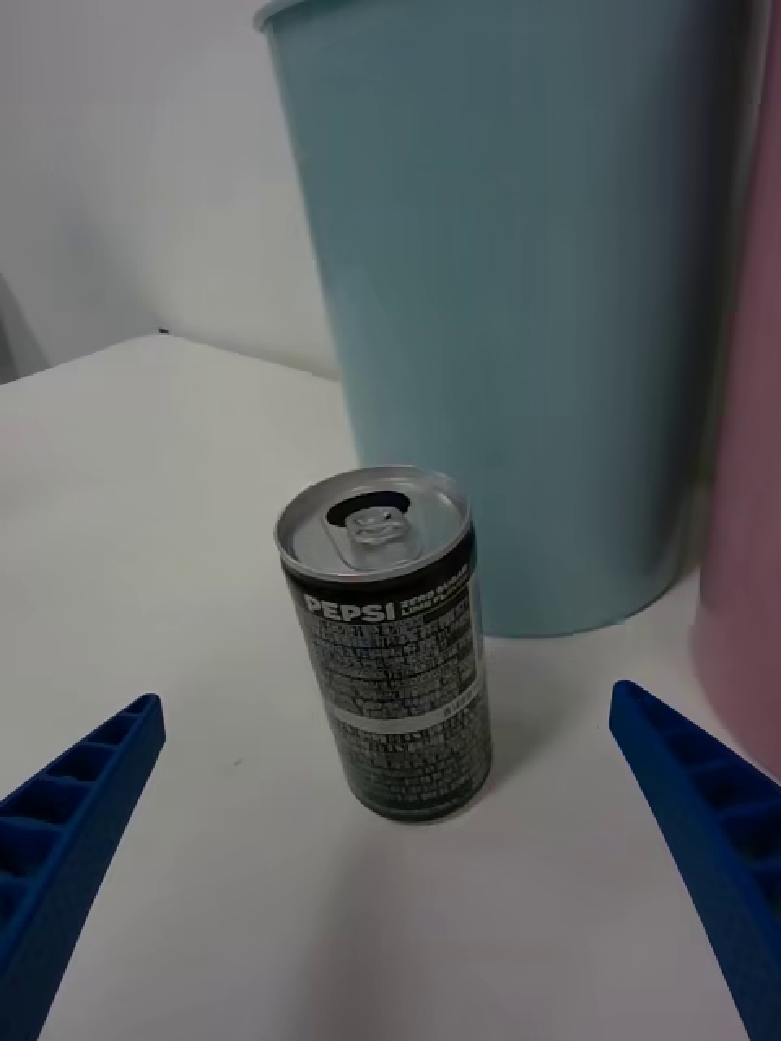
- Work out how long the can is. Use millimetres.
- The estimated length of the can is 112 millimetres.
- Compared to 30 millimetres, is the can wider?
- Yes
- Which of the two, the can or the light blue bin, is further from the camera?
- In this photo, of the can and the light blue bin, the more distant one is the light blue bin.
